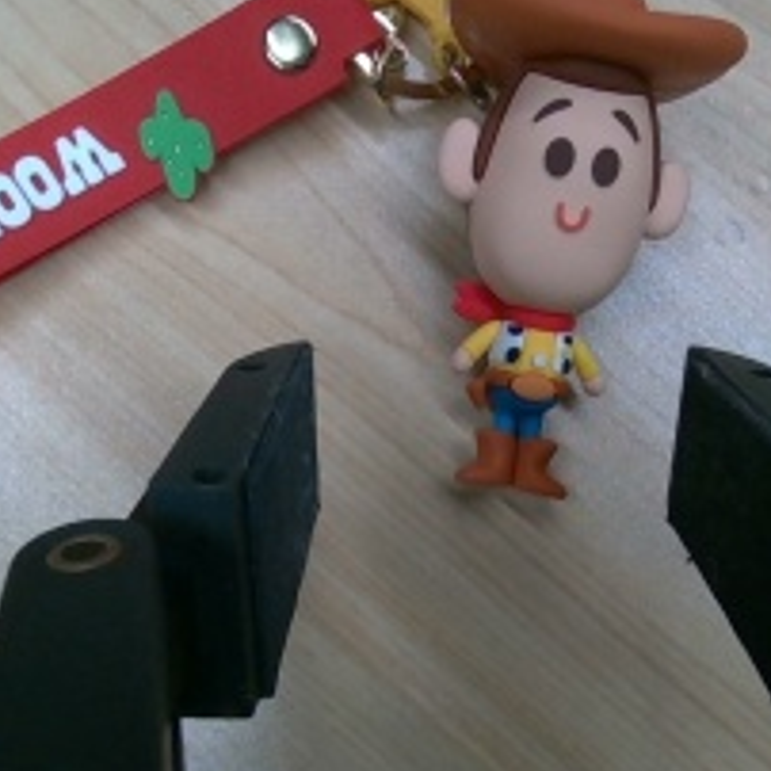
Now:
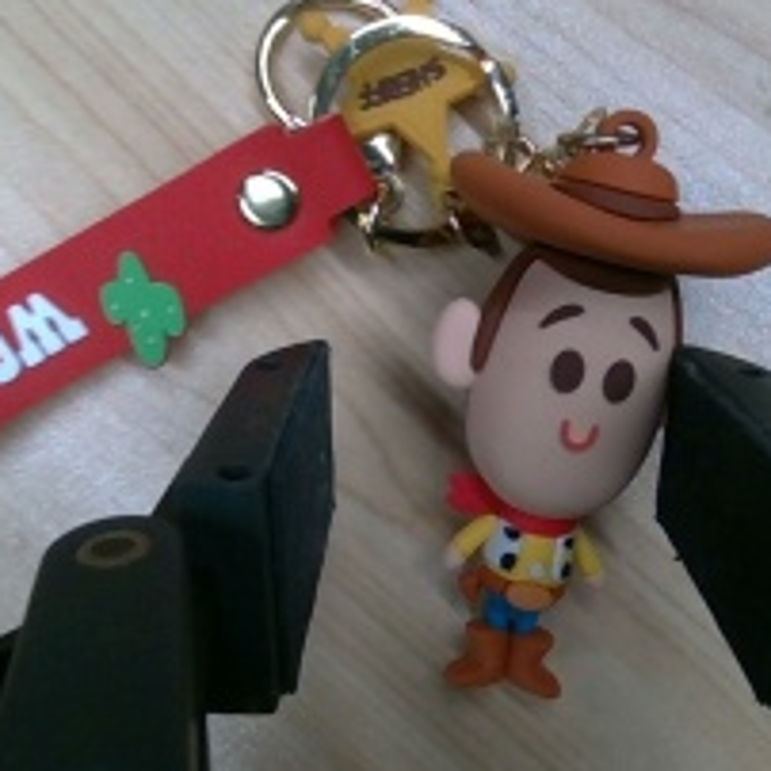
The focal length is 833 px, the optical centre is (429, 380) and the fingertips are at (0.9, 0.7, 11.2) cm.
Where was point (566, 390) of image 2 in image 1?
[559, 175]
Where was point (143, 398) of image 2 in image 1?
[174, 242]
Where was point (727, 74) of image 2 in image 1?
out of view
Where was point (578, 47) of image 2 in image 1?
out of view
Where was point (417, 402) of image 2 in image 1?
[425, 243]
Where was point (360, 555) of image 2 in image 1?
[373, 381]
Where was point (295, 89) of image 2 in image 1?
out of view
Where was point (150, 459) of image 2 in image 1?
[183, 300]
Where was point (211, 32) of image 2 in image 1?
out of view
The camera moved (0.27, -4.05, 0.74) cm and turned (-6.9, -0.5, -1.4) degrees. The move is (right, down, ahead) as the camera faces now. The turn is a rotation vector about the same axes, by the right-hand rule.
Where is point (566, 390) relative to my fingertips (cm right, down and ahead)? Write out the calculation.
Same point in image 1: (559, 175)
Lens distortion: small
Without the rotation = (559, 175) rotated by (6.9, 0.5, 1.4) degrees = (578, 68)
Disparity in y = 68 − 390 = -322 px
Pixels from centre = 68 − 380 = -312 px
Depth = (focal length × move down − pixels from centre × move ahead) ÷ disparity = (833 × (-4.05) − (-312) × 0.74) ÷ (-322) = (-3373.65 − (-230.88)) ÷ (-322) = -3142.77 ÷ (-322) = 9.8 cm
Right of the camera = (x − centre x) × depth ÷ focal length = (566 − 429) × 9.8 ÷ 833 = 1.6 cm
Down from the camera = (y − centre y) × depth ÷ focal length = (390 − 380) × 9.8 ÷ 833 = 0.1 cm
Offset = (right, down, depth) − fingertips = (1.6, 0.1, 9.8) − (0.9, 0.7, 11.2) = (0.7, -0.6, -1.4) cm
Is that point where the fingertips would close? yes
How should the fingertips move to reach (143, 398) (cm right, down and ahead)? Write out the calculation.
Same point in image 1: (174, 242)
Lens distortion: small
Without the rotation = (174, 242) rotated by (6.9, 0.5, 1.4) degrees = (180, 130)
Disparity in y = 130 − 398 = -268 px
Pixels from centre = 130 − 380 = -250 px
Depth = (focal length × move down − pixels from centre × move ahead) ÷ disparity = (833 × (-4.05) − (-250) × 0.74) ÷ (-268) = (-3373.65 − (-185)) ÷ (-268) = -3188.65 ÷ (-268) = 11.9 cm
Right of the camera = (x − centre x) × depth ÷ focal length = (143 − 429) × 11.9 ÷ 833 = -4.1 cm
Down from the camera = (y − centre y) × depth ÷ focal length = (398 − 380) × 11.9 ÷ 833 = 0.3 cm
Offset = (right, down, depth) − fingertips = (-4.1, 0.3, 11.9) − (0.9, 0.7, 11.2) = (-5.0, -0.4, 0.7) cm
Is that point where the fingertips would close? maybe
